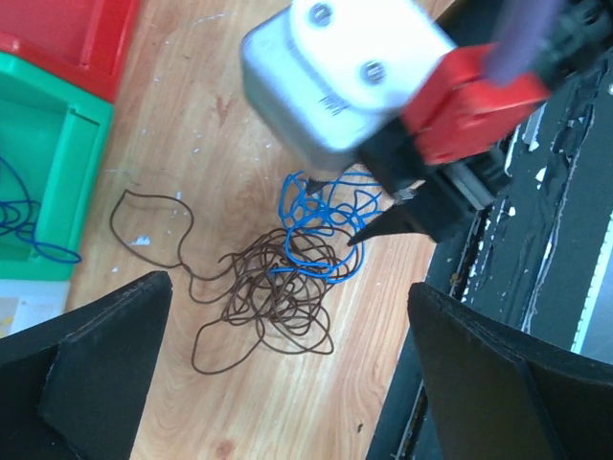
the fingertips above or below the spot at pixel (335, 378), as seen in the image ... above
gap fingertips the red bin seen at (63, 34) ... 270 mm
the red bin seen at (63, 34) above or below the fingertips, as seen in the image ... above
